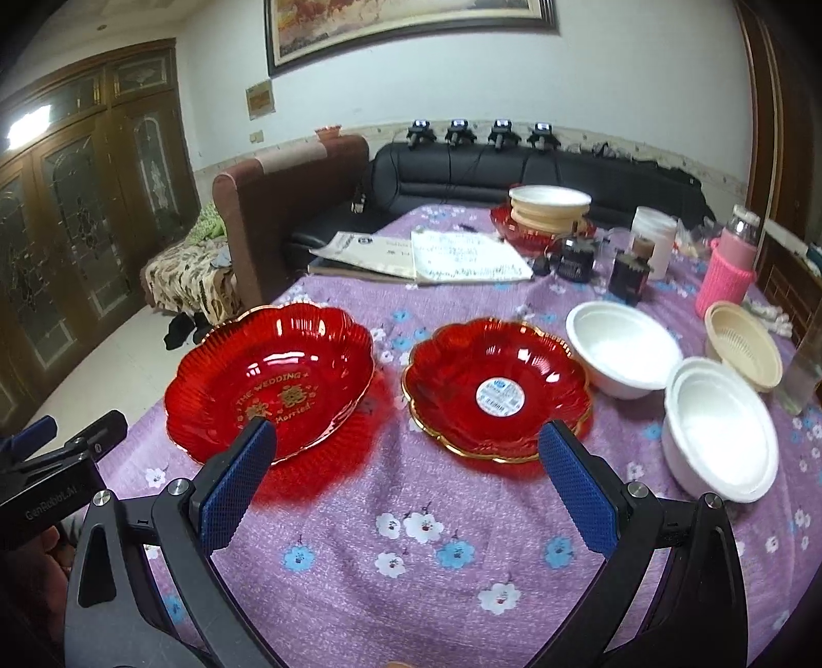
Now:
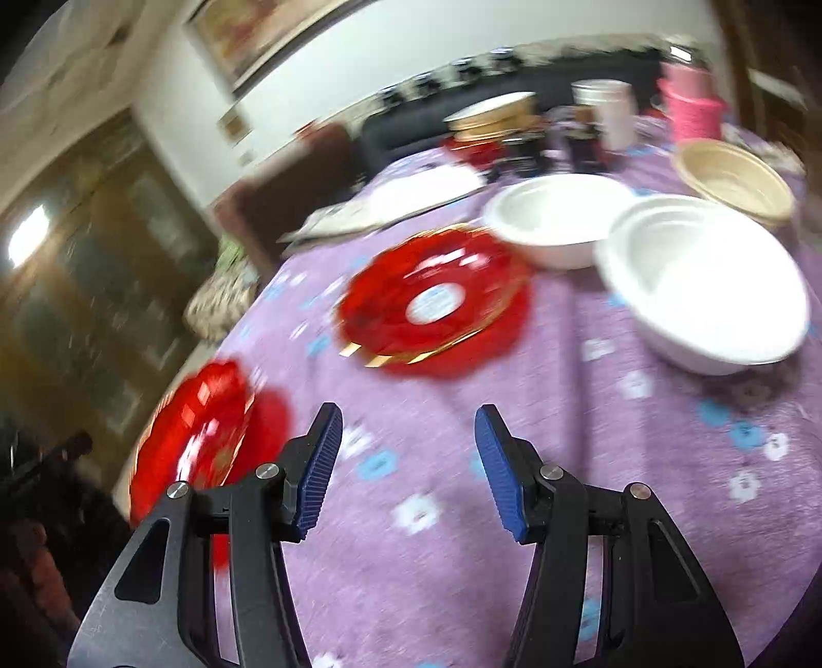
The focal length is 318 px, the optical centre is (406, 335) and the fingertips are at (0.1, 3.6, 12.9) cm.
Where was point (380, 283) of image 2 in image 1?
[444, 356]
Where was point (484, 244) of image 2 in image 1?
[554, 353]
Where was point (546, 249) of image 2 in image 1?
[613, 382]
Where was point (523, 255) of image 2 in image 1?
[589, 375]
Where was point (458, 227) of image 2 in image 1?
[530, 326]
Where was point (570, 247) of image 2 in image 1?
[632, 386]
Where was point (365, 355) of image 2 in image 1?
[429, 431]
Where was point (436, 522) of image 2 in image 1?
[518, 603]
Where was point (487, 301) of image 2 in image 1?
[554, 413]
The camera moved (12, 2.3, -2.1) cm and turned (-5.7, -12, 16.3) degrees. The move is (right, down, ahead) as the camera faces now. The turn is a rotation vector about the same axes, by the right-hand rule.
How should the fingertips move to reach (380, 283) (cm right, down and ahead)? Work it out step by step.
Match in image 1: (444, 356)
Lens distortion: small
With the camera's turn undone = (444, 356) rotated by (5.7, 12, -16.3) degrees = (514, 303)
Shift in x = 514 - 380 = 134 px
Pixels from centre = 514 - 406 = 108 px
Depth = (focal length * move right - pixels from centre * move ahead) / shift = (318 * 12 - 108 * (-2.1)) / 134 = (3816 - (-226.8)) / 134 = 4042.8 / 134 = 30.2 cm
Right of the camera = (x - centre x) * depth / focal length = (380 - 406) * 30.2 / 318 = -2.5 cm
Down from the camera = (y - centre y) * depth / focal length = (283 - 335) * 30.2 / 318 = -4.9 cm
From the fingertips = (right, down, depth) - fingertips = (-2.5, -4.9, 30.2) - (0.1, 3.6, 12.9) = (-2.6, -8.5, 17.3) cm
Would the fingertips close on that exact spot? no
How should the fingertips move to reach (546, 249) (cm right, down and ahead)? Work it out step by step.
Match in image 1: (613, 382)
Lens distortion: too large to triangulate
Estimated depth ≈ 20.5 cm
Right of the camera ≈ 10.0 cm
Down from the camera ≈ -6.1 cm
From the fingertips = (right, down, depth) - fingertips = (10.0, -6.1, 20.5) - (0.1, 3.6, 12.9) = (9.9, -9.7, 7.6) cm
Would the fingertips close on that exact spot? no
